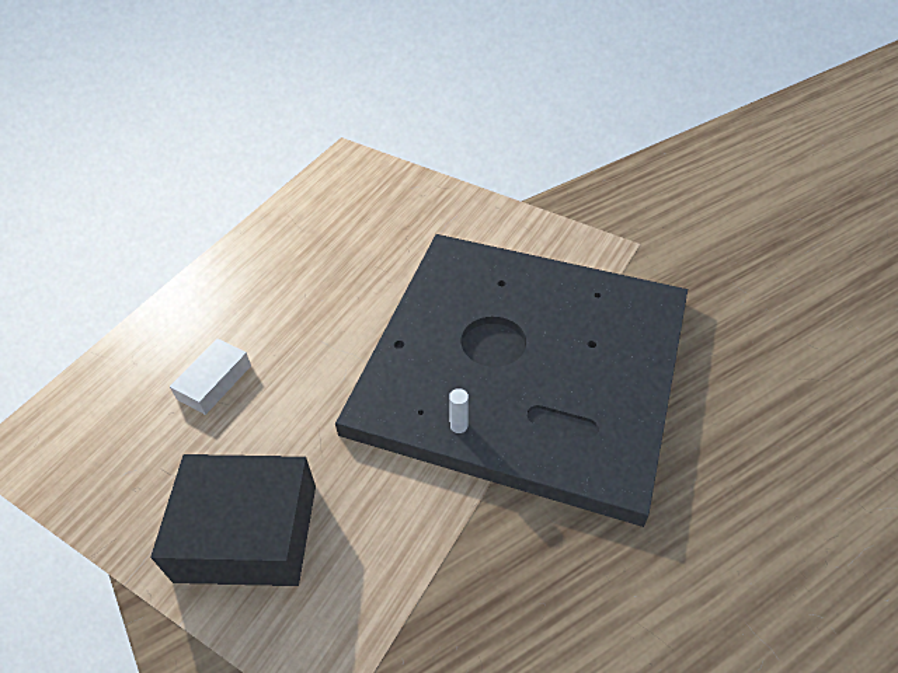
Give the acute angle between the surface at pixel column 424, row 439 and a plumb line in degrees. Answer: 90
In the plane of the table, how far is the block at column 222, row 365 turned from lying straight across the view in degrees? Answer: 61
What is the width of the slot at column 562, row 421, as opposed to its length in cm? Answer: 1.6
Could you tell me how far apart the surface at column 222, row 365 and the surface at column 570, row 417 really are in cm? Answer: 24.9
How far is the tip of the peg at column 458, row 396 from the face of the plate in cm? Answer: 3.4
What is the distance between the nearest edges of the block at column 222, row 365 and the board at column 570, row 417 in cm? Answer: 8.7
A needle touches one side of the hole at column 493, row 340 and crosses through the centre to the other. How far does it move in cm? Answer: 4.8
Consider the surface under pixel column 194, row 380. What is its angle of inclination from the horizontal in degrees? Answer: 0
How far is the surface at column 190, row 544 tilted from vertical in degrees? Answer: 90
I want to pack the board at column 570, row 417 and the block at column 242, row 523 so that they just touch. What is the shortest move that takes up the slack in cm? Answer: 3.9
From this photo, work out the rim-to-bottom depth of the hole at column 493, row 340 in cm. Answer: 0.8
